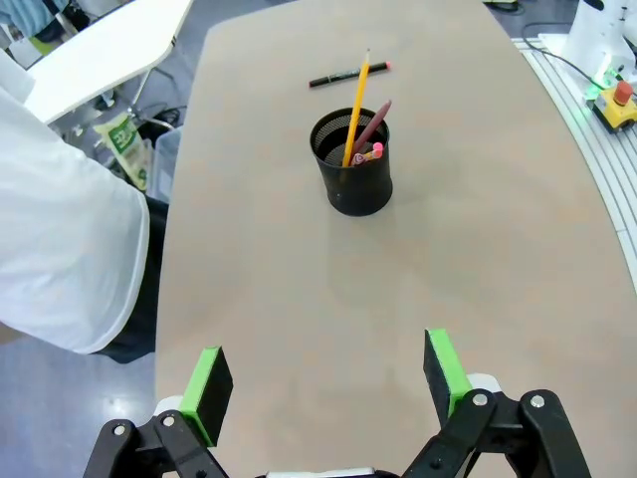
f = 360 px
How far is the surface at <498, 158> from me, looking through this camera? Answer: 42.2 cm
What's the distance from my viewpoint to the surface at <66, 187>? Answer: 45.5 cm
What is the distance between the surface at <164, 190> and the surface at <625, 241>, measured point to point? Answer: 176.6 cm
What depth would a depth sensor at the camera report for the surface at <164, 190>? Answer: 164.4 cm
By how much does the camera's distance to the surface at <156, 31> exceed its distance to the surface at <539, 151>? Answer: 37.3 cm
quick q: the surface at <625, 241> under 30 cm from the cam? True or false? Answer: False
